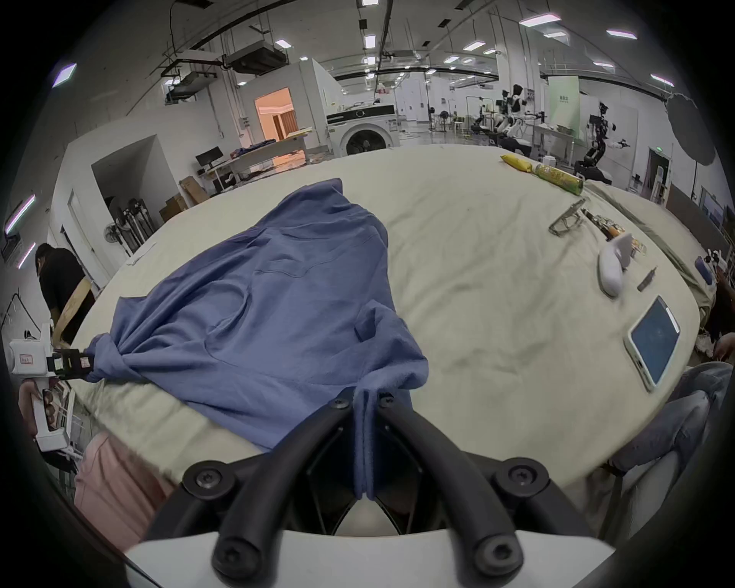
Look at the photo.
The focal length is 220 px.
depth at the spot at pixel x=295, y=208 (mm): 379
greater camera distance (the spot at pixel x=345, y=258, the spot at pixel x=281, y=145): spot at pixel x=281, y=145
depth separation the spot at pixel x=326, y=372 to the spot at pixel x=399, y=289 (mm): 100
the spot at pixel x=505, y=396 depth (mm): 131
